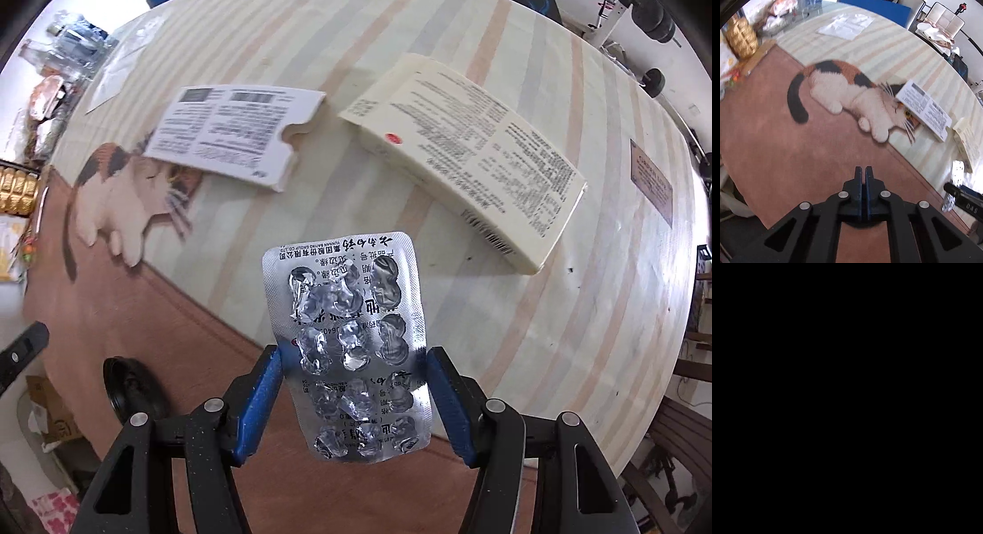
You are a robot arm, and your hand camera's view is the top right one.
From where the picture was taken, the cat-print mat seen at (841, 89) is about 9.3 in away.
The distance of pixel (913, 201) from the cat-print mat seen at (841, 89) is about 10.5 in.
The estimated depth of pixel (830, 64) from the camera is 9.8 in.
